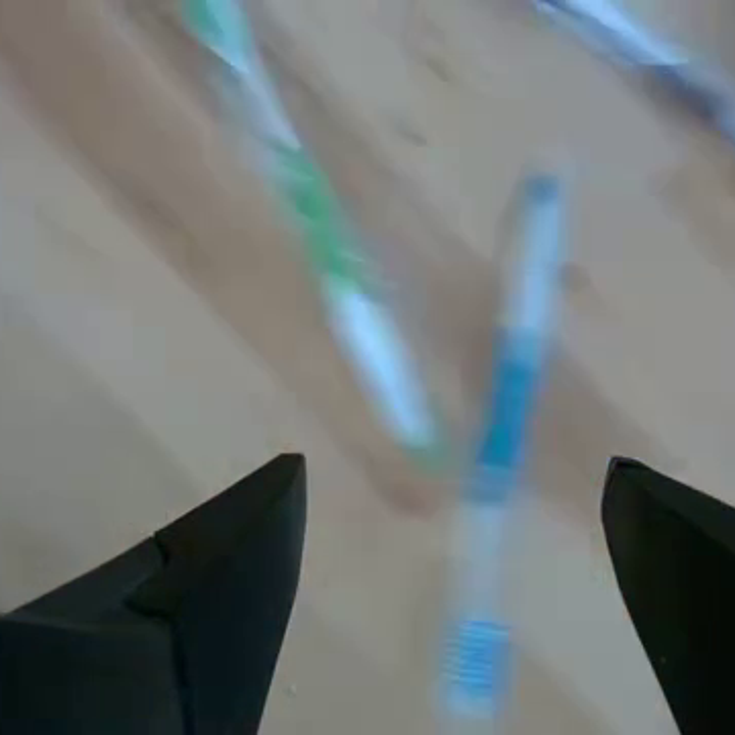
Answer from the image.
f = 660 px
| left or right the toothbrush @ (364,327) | left |
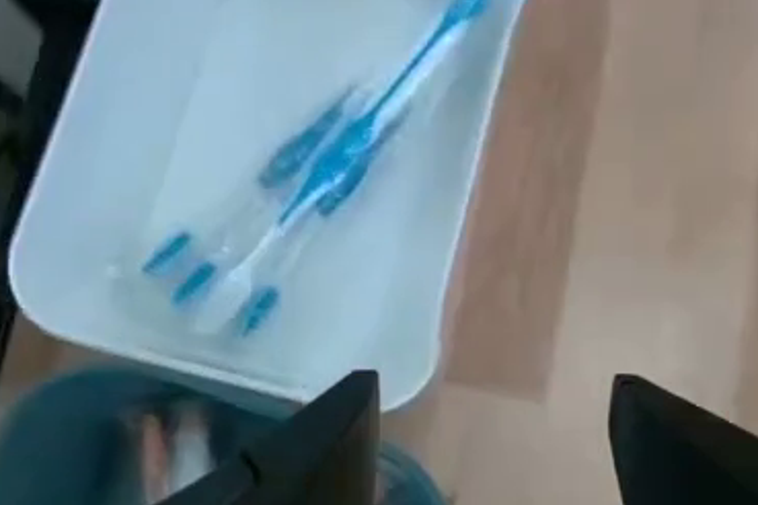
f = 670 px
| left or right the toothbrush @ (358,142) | left |
